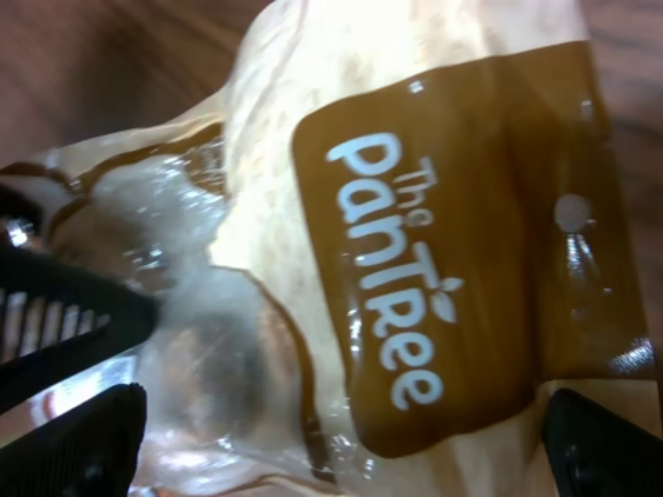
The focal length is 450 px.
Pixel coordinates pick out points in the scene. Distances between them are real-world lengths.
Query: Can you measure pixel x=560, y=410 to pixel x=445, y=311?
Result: 3.4 centimeters
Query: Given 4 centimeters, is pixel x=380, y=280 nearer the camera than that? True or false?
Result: False
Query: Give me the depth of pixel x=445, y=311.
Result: 7.8 centimeters
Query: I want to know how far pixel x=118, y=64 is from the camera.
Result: 18.2 centimeters
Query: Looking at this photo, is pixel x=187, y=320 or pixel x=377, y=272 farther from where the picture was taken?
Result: Pixel x=187, y=320
